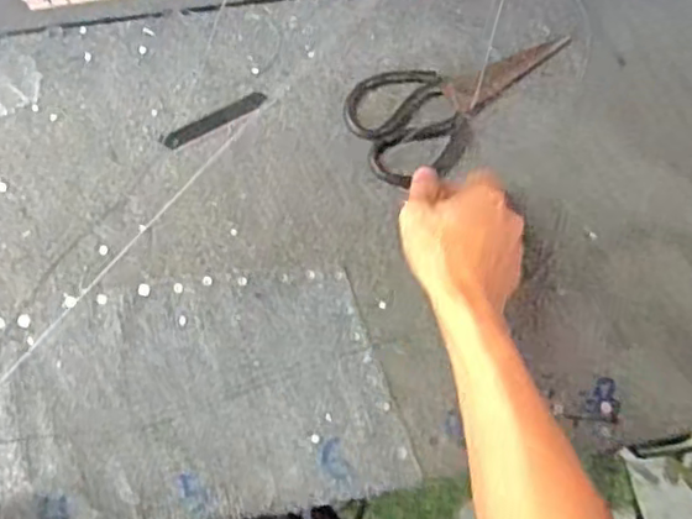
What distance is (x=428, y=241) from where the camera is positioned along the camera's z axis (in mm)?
534

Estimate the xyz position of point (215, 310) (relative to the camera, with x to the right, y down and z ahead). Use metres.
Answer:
(-0.103, 0.039, 0.580)

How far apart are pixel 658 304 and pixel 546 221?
10.1cm

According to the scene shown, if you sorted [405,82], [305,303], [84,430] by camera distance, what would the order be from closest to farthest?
[84,430]
[305,303]
[405,82]

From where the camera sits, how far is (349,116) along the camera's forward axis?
642 millimetres

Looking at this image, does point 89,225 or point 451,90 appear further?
point 451,90

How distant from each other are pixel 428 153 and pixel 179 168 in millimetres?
212

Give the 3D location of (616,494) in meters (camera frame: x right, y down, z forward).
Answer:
(0.521, 0.458, 1.696)

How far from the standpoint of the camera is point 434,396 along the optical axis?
594mm

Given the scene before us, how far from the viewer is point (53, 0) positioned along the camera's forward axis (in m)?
0.58

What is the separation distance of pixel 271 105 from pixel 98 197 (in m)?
0.17

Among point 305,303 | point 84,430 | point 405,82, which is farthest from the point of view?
point 405,82

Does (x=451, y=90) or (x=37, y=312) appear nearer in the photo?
(x=37, y=312)

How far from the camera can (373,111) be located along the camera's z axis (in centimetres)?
65.5

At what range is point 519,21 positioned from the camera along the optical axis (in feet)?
2.31

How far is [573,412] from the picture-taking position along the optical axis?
613mm

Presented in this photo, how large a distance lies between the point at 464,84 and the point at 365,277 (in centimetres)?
19.9

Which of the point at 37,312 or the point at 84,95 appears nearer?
the point at 37,312

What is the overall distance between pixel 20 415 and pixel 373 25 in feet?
1.47

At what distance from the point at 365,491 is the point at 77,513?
20.4 cm

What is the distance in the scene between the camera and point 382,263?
617mm

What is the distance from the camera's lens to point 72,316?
559 mm

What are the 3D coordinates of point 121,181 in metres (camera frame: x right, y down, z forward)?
(-0.188, -0.065, 0.598)
